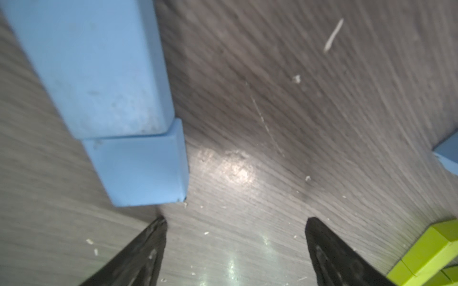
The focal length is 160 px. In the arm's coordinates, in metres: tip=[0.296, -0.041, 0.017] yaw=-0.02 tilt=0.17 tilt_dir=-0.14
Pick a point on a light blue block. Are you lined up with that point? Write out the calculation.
Light blue block: at (91, 43)
Where the gripper would land: (231, 217)
Offset right in the picture ≈ -0.037 m
Offset up in the picture ≈ 0.089 m
Picture right, in the arm's axes = (cos(yaw), sin(yaw)) = (cos(-0.02), sin(-0.02)) = (1.000, -0.020)
Picture up, in the arm's axes = (-sin(yaw), cos(yaw)) = (0.020, 1.000)
Move = offset right · picture right + offset up · picture up = -0.037 · (1.000, -0.020) + 0.089 · (0.020, 1.000) = (-0.035, 0.090) m
Target = tip + move = (0.296, -0.041) + (-0.035, 0.090) = (0.261, 0.049) m
Length of the move = √((-0.035)² + 0.090²) = 0.097 m
Lined up (within 0.02 m)? 0.097 ≥ 0.02, so no
